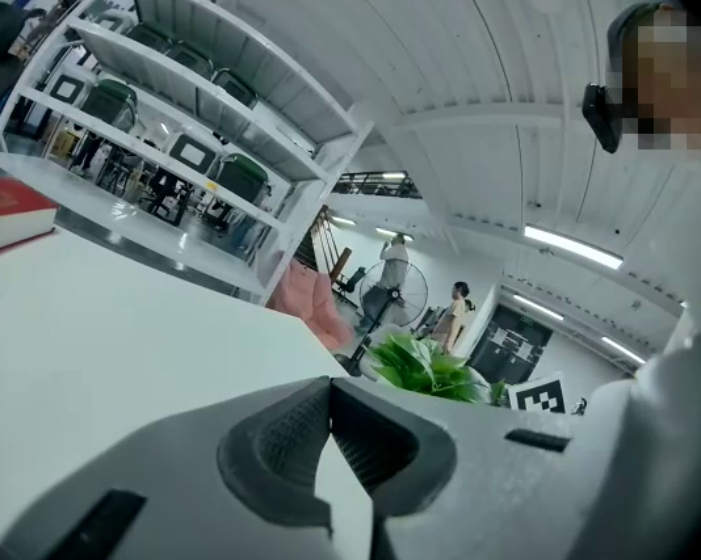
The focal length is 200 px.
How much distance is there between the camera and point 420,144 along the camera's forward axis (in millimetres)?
2168

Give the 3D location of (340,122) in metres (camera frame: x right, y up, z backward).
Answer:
(-0.041, 1.067, -1.134)

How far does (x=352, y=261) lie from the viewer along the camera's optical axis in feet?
17.615

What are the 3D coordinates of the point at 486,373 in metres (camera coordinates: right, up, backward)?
(4.006, -2.668, -4.957)

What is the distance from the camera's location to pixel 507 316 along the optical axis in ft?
16.814

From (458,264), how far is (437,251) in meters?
0.555

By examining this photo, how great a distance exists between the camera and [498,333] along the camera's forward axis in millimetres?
5128

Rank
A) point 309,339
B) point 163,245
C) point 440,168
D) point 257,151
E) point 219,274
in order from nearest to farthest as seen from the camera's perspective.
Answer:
point 309,339 < point 163,245 < point 219,274 < point 257,151 < point 440,168

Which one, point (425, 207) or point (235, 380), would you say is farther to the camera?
point (425, 207)

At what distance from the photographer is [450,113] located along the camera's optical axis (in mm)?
1414

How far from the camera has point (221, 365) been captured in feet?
0.705

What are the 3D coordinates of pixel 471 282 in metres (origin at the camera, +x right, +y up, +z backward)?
(2.488, -0.051, -3.796)

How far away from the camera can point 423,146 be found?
7.131 feet

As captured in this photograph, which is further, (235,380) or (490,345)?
(490,345)

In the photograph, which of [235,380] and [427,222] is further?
[427,222]

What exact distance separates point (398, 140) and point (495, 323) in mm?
5742

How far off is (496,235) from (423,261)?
184.7 cm

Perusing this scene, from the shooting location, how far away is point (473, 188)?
237.5 cm

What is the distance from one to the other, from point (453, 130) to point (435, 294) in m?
3.105

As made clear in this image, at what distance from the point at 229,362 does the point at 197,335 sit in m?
0.065

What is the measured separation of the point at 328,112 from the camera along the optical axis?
106.7 cm

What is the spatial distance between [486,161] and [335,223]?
4.638 metres

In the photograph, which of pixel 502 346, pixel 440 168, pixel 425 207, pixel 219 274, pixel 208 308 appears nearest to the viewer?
pixel 208 308
